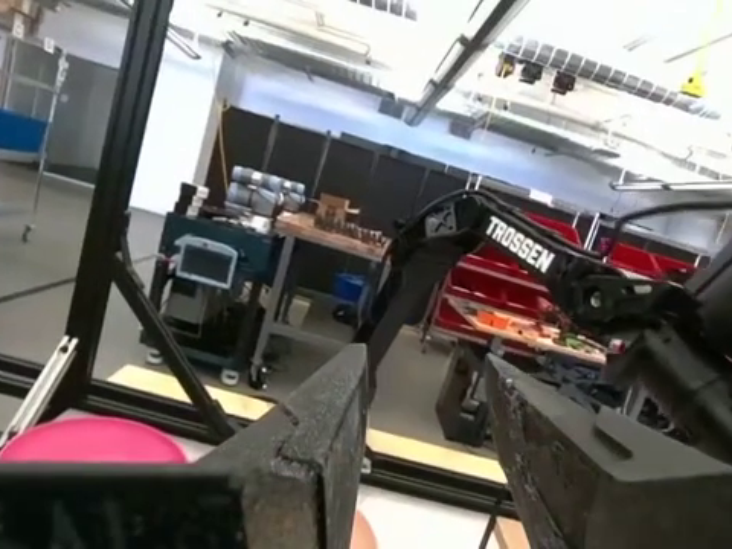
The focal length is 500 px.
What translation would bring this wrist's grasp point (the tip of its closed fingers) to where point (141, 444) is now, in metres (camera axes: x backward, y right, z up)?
(-0.503, -0.291, -0.192)

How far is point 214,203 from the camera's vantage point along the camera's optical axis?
8.942 ft

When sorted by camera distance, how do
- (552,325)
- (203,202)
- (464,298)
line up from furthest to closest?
(464,298) → (552,325) → (203,202)

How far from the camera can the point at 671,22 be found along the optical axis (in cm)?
323.2

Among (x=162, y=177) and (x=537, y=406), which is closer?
(x=537, y=406)

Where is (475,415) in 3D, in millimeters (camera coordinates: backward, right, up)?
(-2827, 626, -810)

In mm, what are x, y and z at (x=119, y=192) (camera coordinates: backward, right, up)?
(-626, -312, 103)

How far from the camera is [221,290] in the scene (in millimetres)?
2685

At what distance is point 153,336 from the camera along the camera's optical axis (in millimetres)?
661

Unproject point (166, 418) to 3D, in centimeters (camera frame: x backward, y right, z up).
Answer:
(-69.5, -28.0, -20.3)

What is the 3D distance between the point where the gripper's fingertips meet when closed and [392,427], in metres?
2.772

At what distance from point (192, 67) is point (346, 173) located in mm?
1849

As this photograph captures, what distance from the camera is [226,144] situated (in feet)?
13.282

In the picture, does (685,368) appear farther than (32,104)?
No

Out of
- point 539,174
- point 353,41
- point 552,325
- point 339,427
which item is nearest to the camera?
point 339,427

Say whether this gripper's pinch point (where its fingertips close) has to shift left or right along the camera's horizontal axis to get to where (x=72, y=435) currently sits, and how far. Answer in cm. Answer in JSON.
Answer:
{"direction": "left", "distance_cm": 36.2}

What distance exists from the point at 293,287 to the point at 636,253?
2981mm

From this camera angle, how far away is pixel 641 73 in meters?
3.642

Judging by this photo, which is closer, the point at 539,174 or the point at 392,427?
the point at 392,427

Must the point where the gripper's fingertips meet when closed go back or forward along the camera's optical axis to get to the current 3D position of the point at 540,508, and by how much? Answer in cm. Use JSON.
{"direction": "back", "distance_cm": 3.2}

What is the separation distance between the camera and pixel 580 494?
64mm

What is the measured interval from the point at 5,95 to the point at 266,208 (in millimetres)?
2529

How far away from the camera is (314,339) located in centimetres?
286.5

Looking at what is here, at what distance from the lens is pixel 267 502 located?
0.043 meters

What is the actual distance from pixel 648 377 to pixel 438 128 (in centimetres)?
471.2

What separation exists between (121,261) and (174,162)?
443.4 cm

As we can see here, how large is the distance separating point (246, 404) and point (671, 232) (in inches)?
196.75
